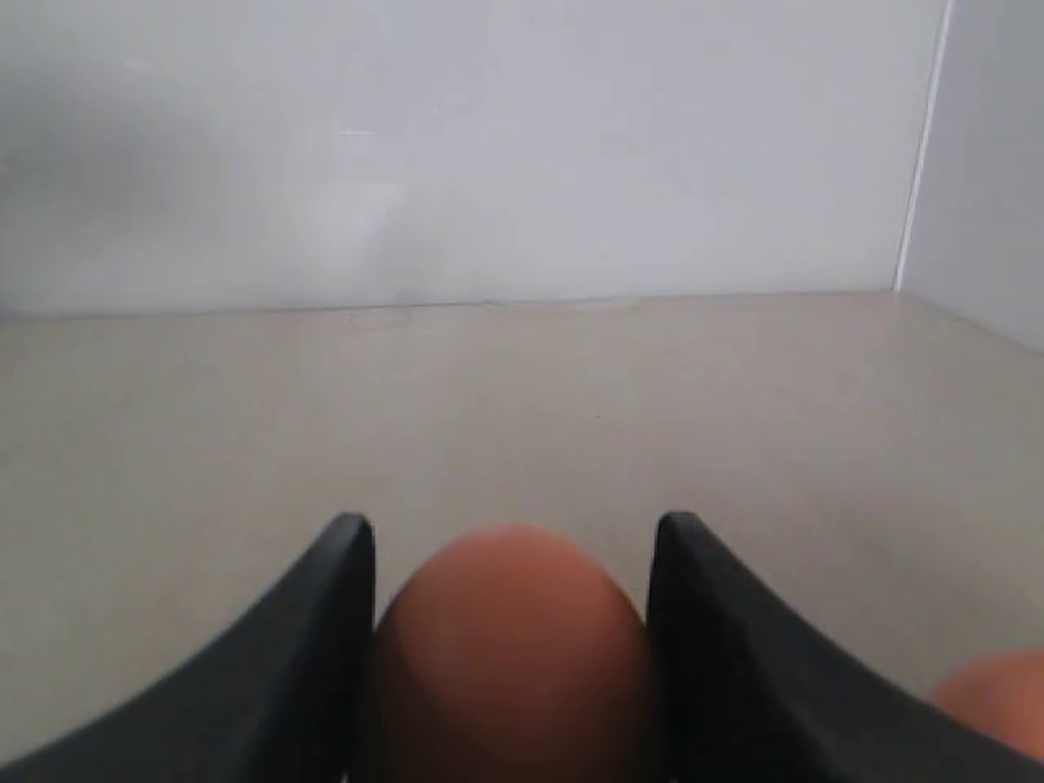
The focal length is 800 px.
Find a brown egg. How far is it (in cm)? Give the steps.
Pixel: (513, 669)
Endpoints: (374, 654), (650, 654)
Size in the image = 650 - 374 = 276 px
Physical size ≈ 3.5 cm
Distance from the camera = focal length · physical size / size in the image = 800 · 3.5 / 276 = 10.1 cm
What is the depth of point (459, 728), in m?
0.092
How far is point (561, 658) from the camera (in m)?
0.096
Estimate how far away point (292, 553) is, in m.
0.306
